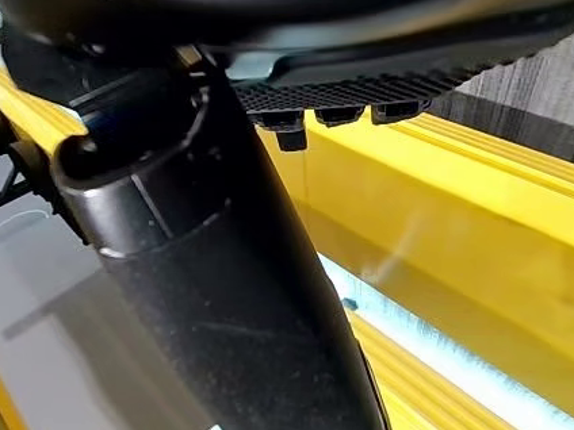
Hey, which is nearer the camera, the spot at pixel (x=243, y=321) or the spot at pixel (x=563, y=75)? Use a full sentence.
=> The spot at pixel (x=243, y=321) and the spot at pixel (x=563, y=75) differ in depth, and the closer of them is the spot at pixel (x=243, y=321).
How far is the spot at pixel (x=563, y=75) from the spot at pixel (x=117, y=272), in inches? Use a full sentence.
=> Going straight from the spot at pixel (x=563, y=75) to the spot at pixel (x=117, y=272) covers 30.5 in.
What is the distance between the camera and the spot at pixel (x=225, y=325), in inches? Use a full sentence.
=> The spot at pixel (x=225, y=325) is at a depth of 2.6 in.
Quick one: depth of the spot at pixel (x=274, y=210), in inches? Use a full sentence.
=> The scene depth at the spot at pixel (x=274, y=210) is 2.6 in.
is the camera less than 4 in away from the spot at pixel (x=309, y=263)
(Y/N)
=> Y
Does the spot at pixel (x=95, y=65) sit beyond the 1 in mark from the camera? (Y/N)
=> Y
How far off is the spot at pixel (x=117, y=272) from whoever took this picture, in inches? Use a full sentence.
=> In camera coordinates, the spot at pixel (x=117, y=272) has a depth of 2.4 in.
